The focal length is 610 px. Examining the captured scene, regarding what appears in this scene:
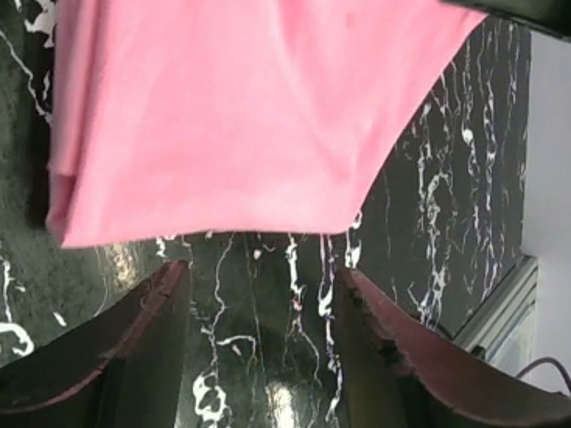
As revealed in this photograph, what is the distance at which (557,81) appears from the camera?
768 mm

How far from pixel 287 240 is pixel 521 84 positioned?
44.8cm

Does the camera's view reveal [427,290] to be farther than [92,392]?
Yes

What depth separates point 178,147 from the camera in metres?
0.29

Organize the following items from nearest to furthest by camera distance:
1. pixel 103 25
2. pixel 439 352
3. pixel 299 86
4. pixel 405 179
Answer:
pixel 439 352 < pixel 103 25 < pixel 299 86 < pixel 405 179

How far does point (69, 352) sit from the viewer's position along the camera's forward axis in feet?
0.28

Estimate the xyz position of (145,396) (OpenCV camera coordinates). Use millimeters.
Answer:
(-21, 27, 91)

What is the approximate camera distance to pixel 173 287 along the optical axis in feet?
0.40

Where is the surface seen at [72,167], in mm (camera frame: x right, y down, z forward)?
(-92, -20, 259)

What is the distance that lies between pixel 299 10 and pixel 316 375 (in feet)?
0.97

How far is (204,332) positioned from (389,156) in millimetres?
228

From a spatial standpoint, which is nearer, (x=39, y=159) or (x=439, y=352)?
(x=439, y=352)

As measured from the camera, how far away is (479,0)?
0.35m

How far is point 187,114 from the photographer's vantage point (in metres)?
0.29

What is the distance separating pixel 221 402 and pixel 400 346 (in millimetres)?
332

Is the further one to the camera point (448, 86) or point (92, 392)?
point (448, 86)

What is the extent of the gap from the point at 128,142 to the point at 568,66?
0.66 m

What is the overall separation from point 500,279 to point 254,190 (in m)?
0.55

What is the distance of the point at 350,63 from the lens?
1.100 ft

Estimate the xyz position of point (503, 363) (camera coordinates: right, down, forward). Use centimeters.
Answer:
(30.7, 21.0, 86.7)

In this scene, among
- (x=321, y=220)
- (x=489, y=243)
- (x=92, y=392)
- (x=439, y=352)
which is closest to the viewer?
(x=92, y=392)

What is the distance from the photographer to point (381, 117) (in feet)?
1.21

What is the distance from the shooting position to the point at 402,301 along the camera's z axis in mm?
583
